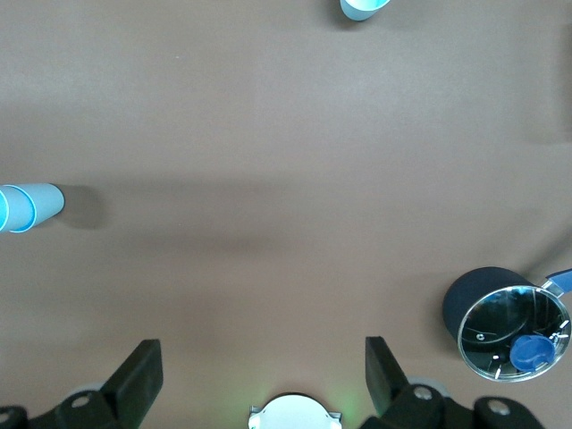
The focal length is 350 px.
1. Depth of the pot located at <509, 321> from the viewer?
It's 58.2cm away.
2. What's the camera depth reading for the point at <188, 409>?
71.3cm.
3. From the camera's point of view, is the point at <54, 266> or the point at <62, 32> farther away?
The point at <54, 266> is farther.
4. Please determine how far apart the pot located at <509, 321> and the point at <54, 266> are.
Approximately 82.5cm.
